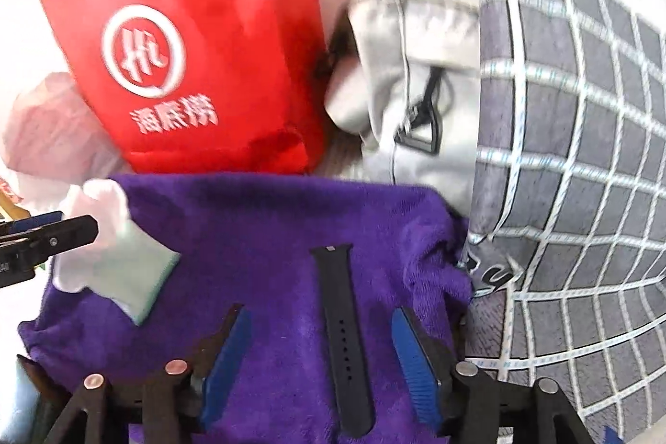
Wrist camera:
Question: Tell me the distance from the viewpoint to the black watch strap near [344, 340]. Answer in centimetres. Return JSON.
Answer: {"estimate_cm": 18.0}

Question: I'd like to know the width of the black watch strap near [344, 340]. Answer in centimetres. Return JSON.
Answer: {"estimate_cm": 2.2}

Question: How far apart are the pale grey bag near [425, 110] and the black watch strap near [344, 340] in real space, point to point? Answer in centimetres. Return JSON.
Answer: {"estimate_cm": 16.1}

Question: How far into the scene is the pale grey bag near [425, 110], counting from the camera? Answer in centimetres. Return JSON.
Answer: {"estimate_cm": 17.9}

